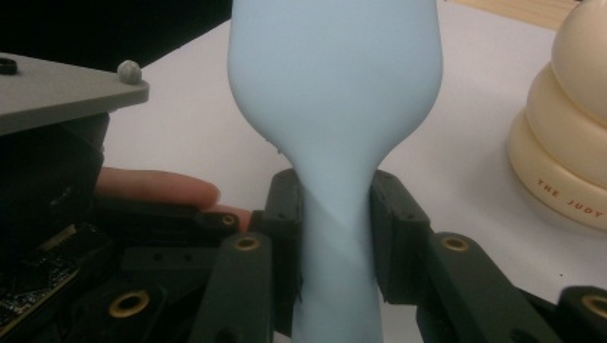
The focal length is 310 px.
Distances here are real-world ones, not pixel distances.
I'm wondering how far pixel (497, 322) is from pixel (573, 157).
15.6 cm or so.
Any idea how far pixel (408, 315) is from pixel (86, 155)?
The distance is about 16.8 cm.
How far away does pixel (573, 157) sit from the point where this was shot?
Around 15.5 cm.
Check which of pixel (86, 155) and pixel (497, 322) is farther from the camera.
Pixel (86, 155) sits farther back.
